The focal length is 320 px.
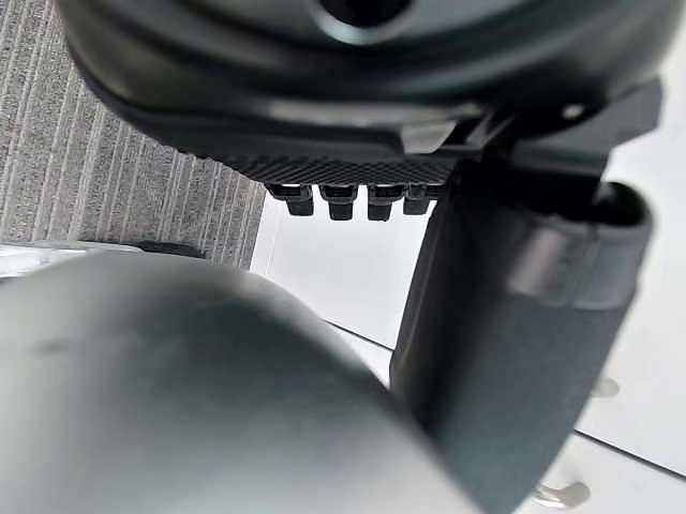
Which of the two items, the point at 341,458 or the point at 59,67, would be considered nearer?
the point at 341,458

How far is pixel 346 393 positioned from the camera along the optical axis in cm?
6.7

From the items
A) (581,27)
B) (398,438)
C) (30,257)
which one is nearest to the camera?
(581,27)

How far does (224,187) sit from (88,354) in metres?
0.646

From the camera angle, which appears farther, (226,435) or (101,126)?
(101,126)

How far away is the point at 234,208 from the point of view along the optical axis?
2.169 feet

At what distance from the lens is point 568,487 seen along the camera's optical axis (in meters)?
0.180

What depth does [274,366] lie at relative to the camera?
0.221 feet

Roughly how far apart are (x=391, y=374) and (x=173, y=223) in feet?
2.121

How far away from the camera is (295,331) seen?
0.096 meters

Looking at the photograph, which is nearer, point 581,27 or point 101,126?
point 581,27

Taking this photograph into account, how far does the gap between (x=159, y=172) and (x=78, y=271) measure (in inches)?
20.56

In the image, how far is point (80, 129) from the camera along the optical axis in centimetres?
50.9

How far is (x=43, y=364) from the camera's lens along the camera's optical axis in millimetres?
64

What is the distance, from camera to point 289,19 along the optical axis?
1.62 inches

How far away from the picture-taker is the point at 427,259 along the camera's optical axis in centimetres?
6.0

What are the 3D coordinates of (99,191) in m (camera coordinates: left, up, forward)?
(0.433, 0.130, 0.530)

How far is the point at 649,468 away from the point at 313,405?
200mm

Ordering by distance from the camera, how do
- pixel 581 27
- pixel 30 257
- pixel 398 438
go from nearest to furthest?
pixel 581 27 → pixel 398 438 → pixel 30 257

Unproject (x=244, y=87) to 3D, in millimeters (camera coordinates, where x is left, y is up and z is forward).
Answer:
(17, 27, 48)

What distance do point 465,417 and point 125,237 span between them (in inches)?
26.14

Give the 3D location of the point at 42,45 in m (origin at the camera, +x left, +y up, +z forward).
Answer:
(0.485, 0.341, 0.470)
